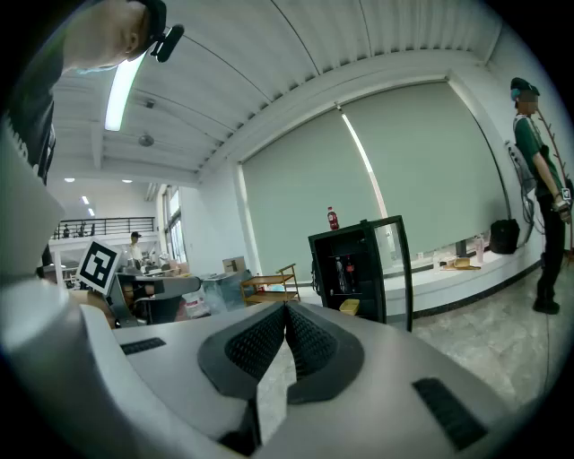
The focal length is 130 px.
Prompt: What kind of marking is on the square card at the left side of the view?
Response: It has a black-and-white square marker pattern, like a tracking tag.

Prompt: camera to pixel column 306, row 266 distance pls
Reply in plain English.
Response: Around 1.71 meters.

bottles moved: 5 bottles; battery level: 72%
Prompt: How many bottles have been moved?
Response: 5 bottles

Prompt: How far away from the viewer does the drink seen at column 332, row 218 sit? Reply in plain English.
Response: I'd estimate 0.87 meters.

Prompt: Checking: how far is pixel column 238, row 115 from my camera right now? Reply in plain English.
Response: Somewhere near 1.59 meters.

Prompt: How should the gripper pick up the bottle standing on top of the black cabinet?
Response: Grip it gently around the middle and keep it upright while lifting.

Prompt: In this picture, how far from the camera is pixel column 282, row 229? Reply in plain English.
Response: 1.86 meters.

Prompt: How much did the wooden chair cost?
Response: I can't tell from the photo.

